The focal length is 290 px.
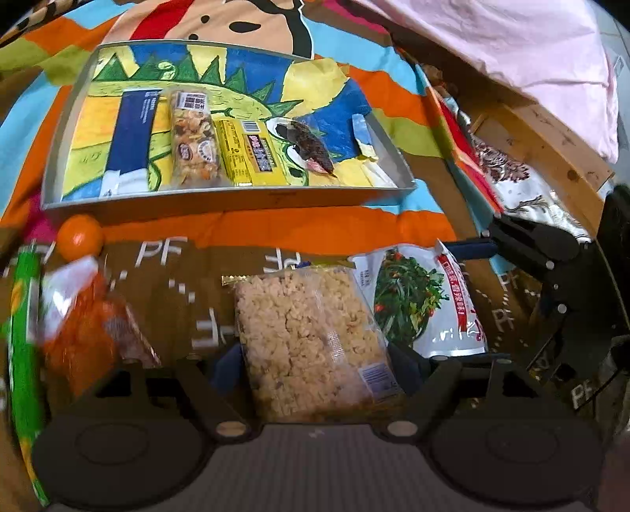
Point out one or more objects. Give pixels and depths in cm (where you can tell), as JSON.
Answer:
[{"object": "nut bar", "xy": [195, 138], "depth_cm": 19.4}, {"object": "dark snack", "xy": [310, 145], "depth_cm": 28.7}, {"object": "grey tray", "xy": [221, 199], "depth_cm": 19.6}, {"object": "green packet", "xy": [21, 335]}, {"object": "blue bar", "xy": [131, 133], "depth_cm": 19.3}, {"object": "orange-white packet", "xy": [82, 315], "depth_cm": 10.4}]

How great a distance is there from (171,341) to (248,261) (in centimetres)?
7.8

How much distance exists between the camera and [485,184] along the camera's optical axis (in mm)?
375

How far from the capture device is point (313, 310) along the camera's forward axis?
0.487 feet

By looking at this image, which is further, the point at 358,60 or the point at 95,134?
the point at 358,60

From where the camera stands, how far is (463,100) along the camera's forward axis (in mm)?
627

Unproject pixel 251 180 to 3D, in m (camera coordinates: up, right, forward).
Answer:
(0.075, -0.054, 0.225)

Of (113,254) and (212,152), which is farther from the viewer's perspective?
(212,152)

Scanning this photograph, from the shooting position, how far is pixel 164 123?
223 mm

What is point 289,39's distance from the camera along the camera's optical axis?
0.335 meters

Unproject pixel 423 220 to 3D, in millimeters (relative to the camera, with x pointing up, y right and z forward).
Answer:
(58, 114, 300)

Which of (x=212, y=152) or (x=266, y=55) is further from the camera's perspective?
(x=266, y=55)

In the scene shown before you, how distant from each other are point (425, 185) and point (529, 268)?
0.655 feet

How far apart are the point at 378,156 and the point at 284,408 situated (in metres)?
0.308

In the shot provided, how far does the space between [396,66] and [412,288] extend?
45.4 cm

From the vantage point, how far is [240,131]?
24.5 cm

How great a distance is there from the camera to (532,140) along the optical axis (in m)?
0.462

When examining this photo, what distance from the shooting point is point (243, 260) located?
0.630 feet
